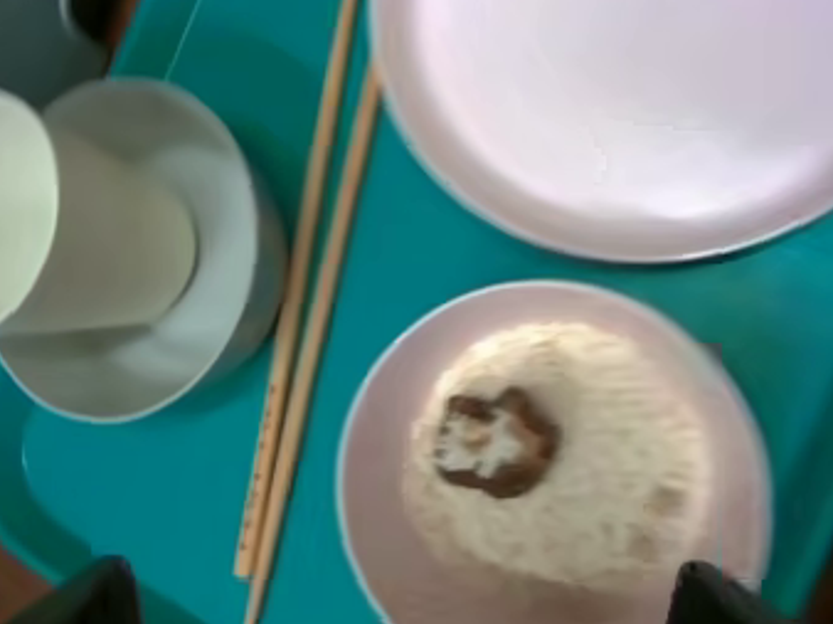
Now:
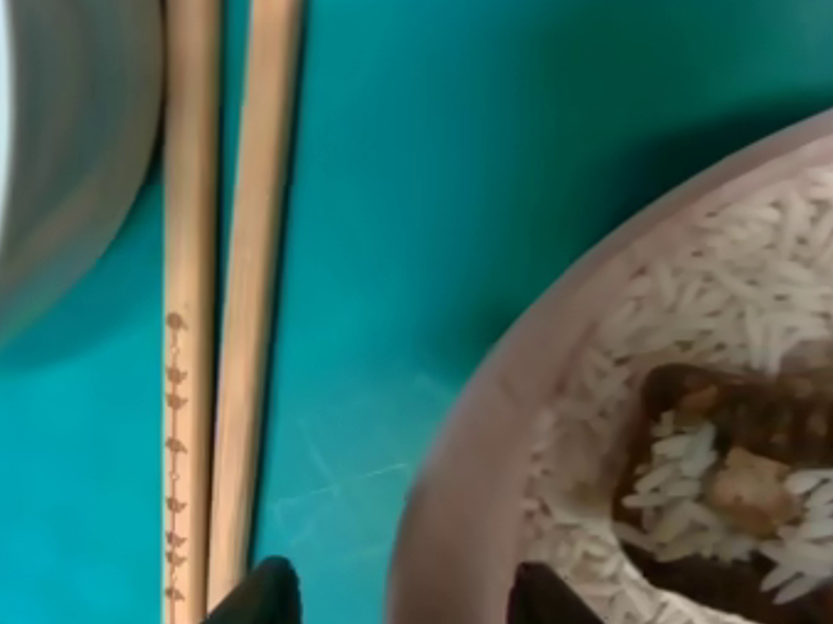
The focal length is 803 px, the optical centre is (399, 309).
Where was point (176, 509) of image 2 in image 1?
[257, 478]
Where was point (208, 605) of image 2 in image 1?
[263, 534]
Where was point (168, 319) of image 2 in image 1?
[270, 388]
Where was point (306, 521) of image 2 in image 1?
[316, 487]
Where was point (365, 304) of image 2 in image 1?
[352, 384]
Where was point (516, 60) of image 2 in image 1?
[414, 290]
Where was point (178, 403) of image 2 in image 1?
[267, 426]
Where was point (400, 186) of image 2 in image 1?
[369, 335]
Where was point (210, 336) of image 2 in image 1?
[285, 396]
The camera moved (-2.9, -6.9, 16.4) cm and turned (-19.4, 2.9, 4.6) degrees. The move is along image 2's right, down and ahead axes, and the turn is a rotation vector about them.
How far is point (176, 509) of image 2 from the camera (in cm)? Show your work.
Match in image 1: (257, 478)
Lens distortion: small
With the camera's turn undone = (257, 478) rotated by (19.4, -2.9, -4.6) degrees = (220, 216)
Shift in y = 216 - 509 = -293 px
Pixels from centre = 216 - 309 = -93 px
Depth = (focal length * move down - pixels from centre * move ahead) / shift = (803 * (-6.9) - (-93) * 16.4) / (-293) = (-5540.7 - (-1525.2)) / (-293) = -4015.5 / (-293) = 13.7 cm
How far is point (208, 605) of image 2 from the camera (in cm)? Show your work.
Match in image 1: (263, 534)
Lens distortion: small
With the camera's turn undone = (263, 534) rotated by (19.4, -2.9, -4.6) degrees = (234, 269)
Shift in y = 269 - 605 = -336 px
Pixels from centre = 269 - 309 = -40 px
Depth = (focal length * move down - pixels from centre * move ahead) / shift = (803 * (-6.9) - (-40) * 16.4) / (-336) = (-5540.7 - (-656)) / (-336) = -4884.7 / (-336) = 14.5 cm
